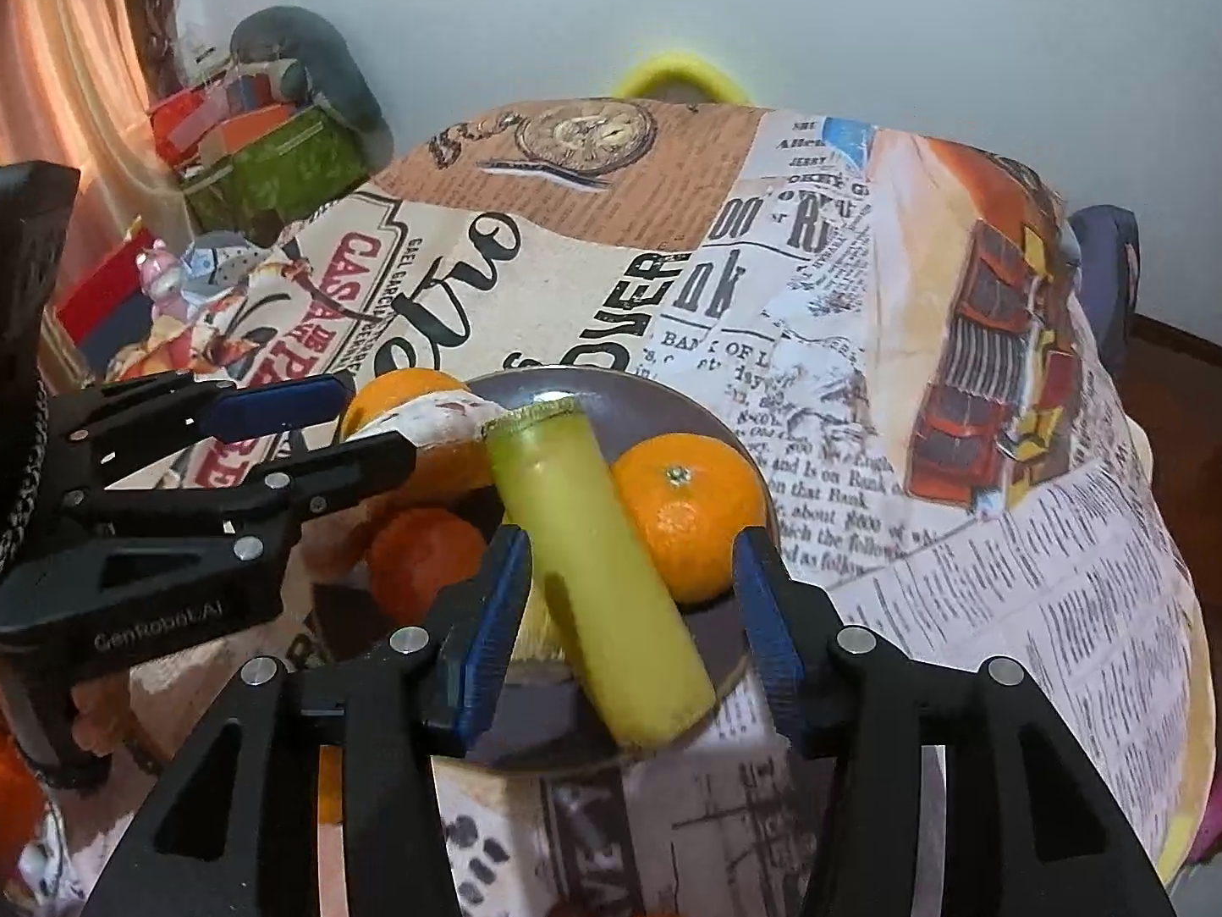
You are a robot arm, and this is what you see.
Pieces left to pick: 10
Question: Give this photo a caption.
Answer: Black grippers with blue pads reach toward a dark plate of produce on a newspaper-print cloth.

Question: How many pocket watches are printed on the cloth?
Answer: There is one pocket watch printed on the cloth.

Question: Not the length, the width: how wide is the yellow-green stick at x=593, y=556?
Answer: 34 millimetres

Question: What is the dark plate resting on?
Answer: The plate is on a cloth printed with newspaper-style text and pictures.

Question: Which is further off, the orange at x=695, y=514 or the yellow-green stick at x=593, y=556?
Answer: The orange

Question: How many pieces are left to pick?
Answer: There are 10 pieces left to pick.

